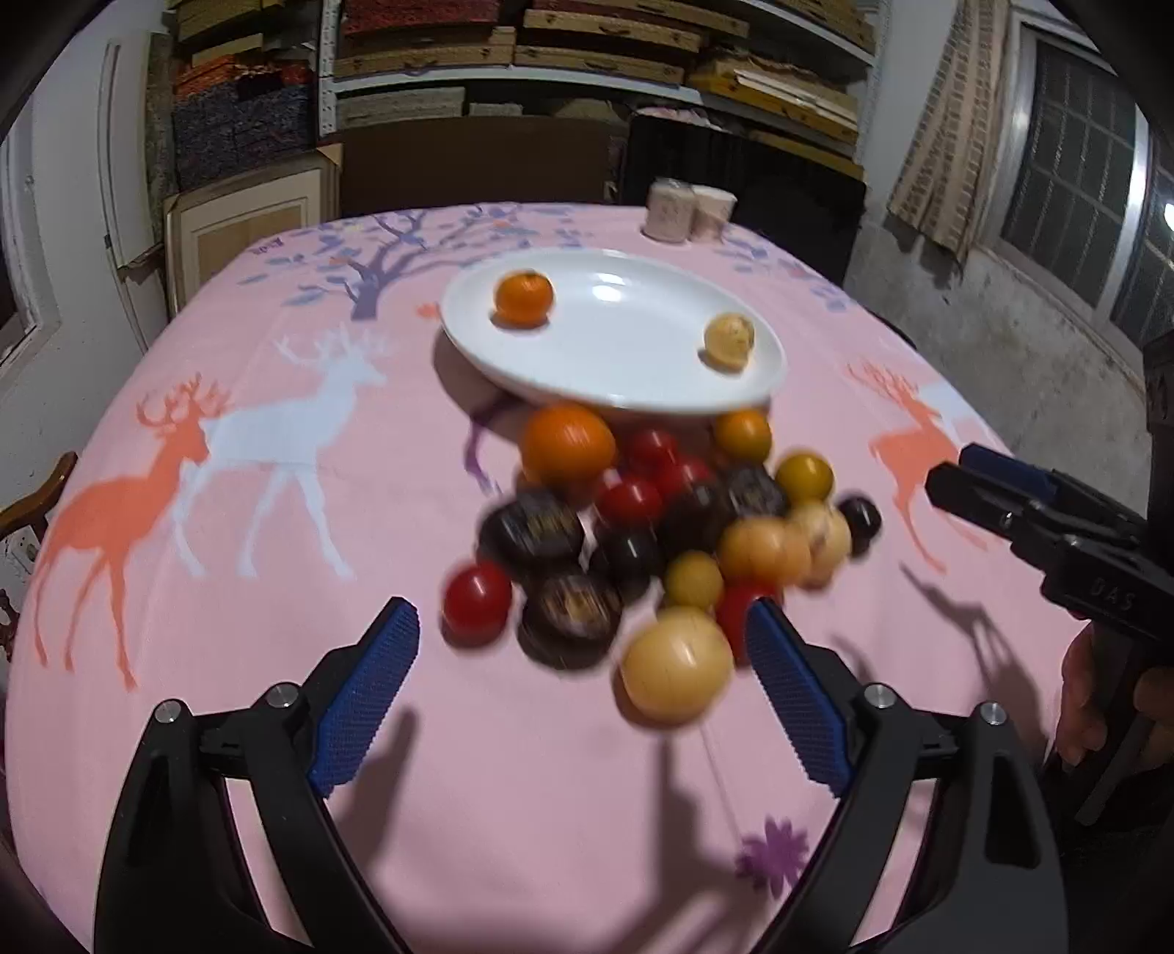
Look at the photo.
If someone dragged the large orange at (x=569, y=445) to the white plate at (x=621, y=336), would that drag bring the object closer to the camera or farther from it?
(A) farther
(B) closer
(A) farther
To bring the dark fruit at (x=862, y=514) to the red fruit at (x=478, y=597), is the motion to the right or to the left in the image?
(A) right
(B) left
(B) left
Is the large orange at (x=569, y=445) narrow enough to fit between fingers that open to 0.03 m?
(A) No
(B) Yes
(A) No
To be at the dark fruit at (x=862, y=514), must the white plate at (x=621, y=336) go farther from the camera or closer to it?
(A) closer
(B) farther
(A) closer
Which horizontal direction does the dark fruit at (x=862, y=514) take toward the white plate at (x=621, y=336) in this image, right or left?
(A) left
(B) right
(A) left
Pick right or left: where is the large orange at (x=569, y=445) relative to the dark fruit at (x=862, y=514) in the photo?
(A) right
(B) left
(B) left
